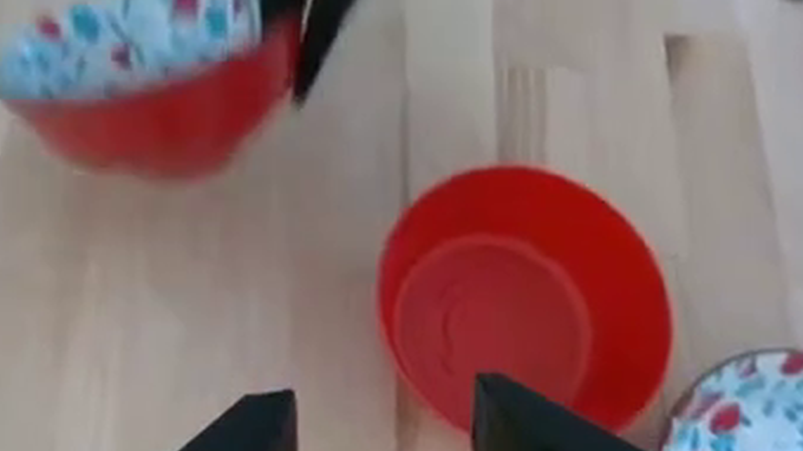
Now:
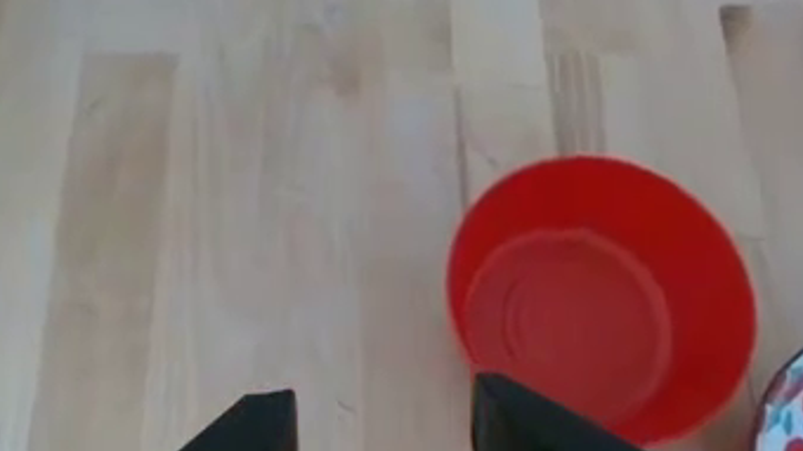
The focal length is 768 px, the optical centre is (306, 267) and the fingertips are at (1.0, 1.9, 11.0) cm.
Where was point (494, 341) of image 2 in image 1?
[424, 339]
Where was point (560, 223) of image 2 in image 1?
[494, 229]
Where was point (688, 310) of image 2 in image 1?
[609, 322]
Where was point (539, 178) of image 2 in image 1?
[477, 184]
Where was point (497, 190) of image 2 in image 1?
[436, 192]
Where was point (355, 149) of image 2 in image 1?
[301, 143]
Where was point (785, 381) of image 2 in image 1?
[693, 398]
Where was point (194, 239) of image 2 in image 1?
[131, 222]
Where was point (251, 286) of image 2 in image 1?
[184, 273]
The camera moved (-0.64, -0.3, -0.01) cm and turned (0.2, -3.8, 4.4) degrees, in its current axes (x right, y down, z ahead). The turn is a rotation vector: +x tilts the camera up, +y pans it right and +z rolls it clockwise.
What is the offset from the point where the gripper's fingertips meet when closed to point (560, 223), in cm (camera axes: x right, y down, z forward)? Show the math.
In image 1: (494, 229)
Lens distortion: small, but the point shifts too little to triangulate reliably
Estimated depth ≈ 34.1 cm
Right of the camera = (x − centre x) × depth ÷ focal length = (560 − 306) × 34.1 ÷ 768 = 11.3 cm
Down from the camera = (y − centre y) × depth ÷ focal length = (223 − 267) × 34.1 ÷ 768 = -2.0 cm
From the fingertips = (right, down, depth) − fingertips = (11.3, -2.0, 34.1) − (1.0, 1.9, 11.0) = (10.3, -3.9, 23.1) cm
Between the fingers? no
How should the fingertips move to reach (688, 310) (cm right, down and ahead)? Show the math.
In image 1: (609, 322)
Lens distortion: small, but the point shifts too little to triangulate reliably
Estimated depth ≈ 31.5 cm
Right of the camera = (x − centre x) × depth ÷ focal length = (688 − 306) × 31.5 ÷ 768 = 15.7 cm
Down from the camera = (y − centre y) × depth ÷ focal length = (310 − 267) × 31.5 ÷ 768 = 1.8 cm
From the fingertips = (right, down, depth) − fingertips = (15.7, 1.8, 31.5) − (1.0, 1.9, 11.0) = (14.7, -0.1, 20.5) cm
Between the fingers? no
